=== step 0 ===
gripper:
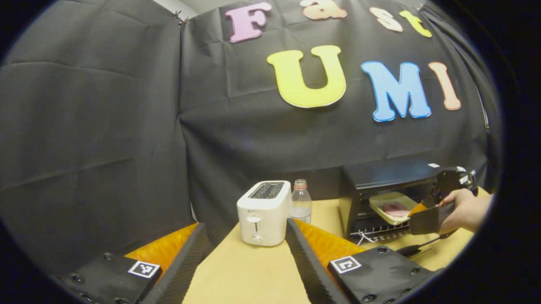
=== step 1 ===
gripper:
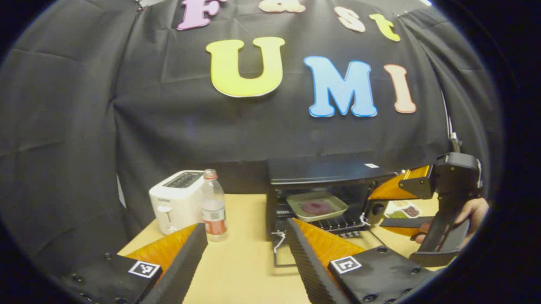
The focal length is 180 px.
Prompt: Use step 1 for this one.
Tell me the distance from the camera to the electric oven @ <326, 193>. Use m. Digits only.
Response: 0.587

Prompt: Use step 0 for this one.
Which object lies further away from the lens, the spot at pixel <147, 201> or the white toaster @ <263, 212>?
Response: spot at pixel <147, 201>

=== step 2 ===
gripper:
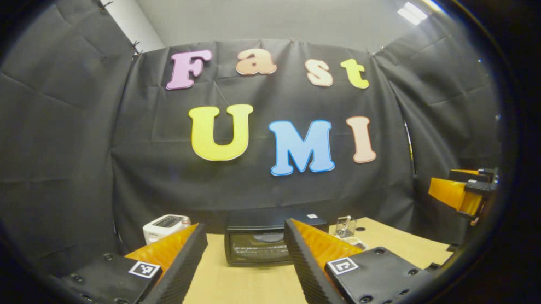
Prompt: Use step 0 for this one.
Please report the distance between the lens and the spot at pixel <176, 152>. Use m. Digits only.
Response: 0.781

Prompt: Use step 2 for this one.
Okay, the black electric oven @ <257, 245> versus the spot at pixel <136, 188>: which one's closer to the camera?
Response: black electric oven @ <257, 245>

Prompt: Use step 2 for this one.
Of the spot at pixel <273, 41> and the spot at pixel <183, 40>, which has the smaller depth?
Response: spot at pixel <273, 41>

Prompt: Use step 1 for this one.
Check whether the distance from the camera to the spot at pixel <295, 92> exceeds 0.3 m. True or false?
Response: True.

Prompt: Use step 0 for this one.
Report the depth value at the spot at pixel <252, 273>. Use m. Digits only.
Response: 0.352

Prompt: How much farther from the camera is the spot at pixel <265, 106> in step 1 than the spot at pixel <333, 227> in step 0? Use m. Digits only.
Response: 0.183

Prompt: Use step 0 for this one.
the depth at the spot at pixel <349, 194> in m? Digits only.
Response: 0.473

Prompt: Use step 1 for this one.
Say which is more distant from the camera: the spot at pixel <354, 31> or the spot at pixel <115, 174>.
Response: spot at pixel <354, 31>

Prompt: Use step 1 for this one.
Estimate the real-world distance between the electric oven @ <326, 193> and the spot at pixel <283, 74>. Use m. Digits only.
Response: 0.591

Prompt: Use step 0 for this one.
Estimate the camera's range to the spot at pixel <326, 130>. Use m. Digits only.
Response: 0.758

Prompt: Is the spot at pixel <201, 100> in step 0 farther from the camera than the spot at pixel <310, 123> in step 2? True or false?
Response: False.

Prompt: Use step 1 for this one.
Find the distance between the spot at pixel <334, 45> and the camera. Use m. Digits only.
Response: 0.717

